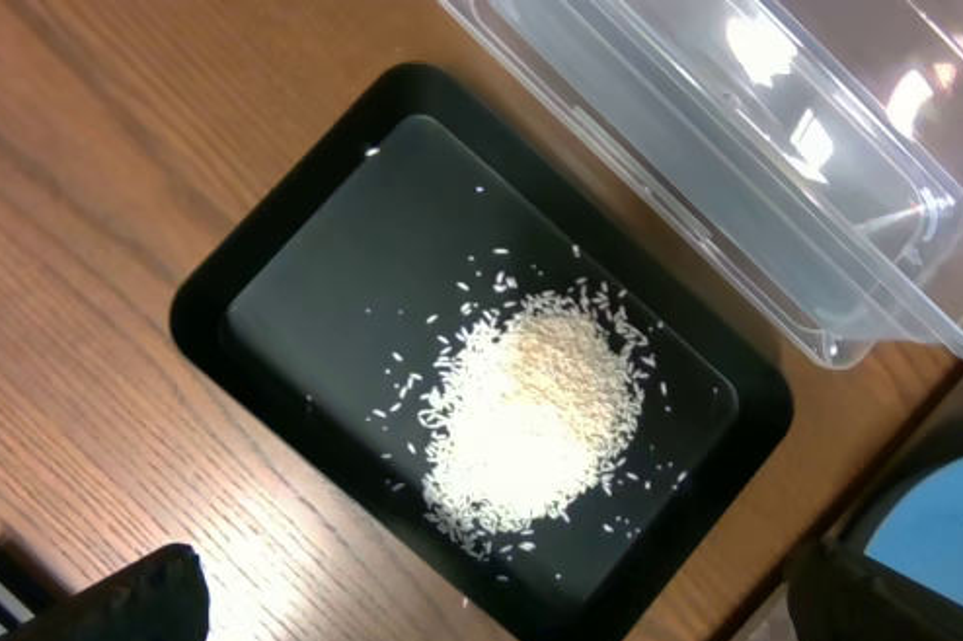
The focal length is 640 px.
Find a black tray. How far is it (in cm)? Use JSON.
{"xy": [422, 188], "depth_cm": 34.9}
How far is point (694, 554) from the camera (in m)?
0.35
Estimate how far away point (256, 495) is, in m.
0.33
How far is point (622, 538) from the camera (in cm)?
34.9
